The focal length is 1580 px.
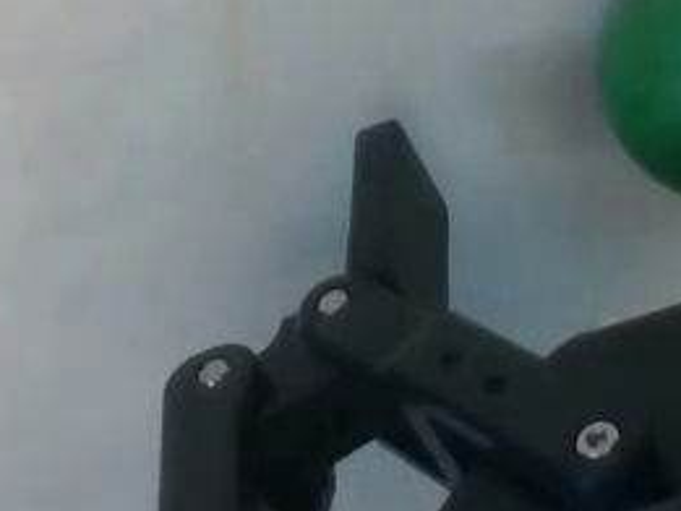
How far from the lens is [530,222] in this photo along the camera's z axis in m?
0.284

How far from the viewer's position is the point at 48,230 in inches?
11.93

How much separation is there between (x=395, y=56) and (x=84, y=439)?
0.377ft

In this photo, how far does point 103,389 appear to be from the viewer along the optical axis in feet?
1.067

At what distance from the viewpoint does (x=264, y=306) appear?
306 millimetres

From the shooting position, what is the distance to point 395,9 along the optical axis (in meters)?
0.264

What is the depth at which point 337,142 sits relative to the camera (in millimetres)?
281

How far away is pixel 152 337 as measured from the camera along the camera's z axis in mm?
315

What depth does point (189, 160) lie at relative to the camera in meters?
0.288

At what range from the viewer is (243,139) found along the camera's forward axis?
11.17 inches

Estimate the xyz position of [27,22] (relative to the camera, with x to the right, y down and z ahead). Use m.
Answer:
(-0.053, -0.040, 0.277)

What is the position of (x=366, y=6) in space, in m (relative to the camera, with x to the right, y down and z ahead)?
(0.004, -0.041, 0.264)

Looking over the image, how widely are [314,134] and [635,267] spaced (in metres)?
0.063

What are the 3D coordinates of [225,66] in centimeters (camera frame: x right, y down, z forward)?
(-2.0, -3.3, 27.6)
